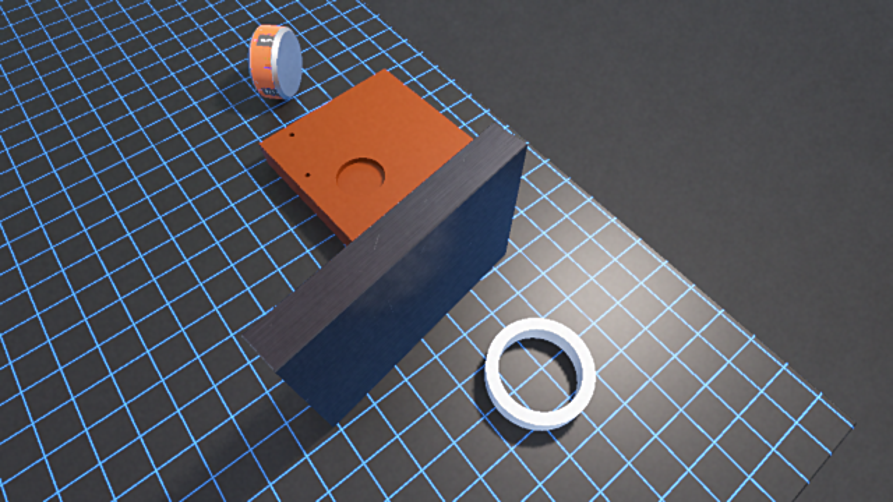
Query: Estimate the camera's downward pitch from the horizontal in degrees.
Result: 60 degrees
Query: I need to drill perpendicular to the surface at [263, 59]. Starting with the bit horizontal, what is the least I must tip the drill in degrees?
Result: 45 degrees
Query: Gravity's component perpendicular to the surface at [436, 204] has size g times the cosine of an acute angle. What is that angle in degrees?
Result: 0 degrees
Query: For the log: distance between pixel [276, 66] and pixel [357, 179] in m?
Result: 0.175m
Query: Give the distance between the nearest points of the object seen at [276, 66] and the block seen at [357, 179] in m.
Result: 0.054m
